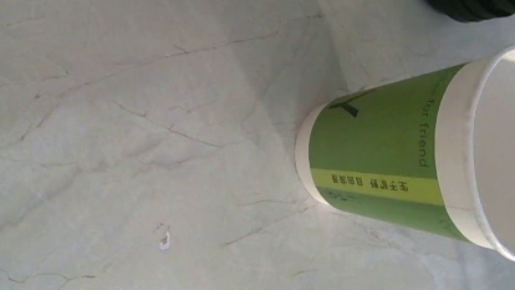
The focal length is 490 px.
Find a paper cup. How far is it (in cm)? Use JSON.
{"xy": [463, 152], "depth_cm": 17.8}
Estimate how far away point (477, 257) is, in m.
0.36
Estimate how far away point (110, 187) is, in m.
0.22
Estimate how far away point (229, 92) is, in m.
0.26
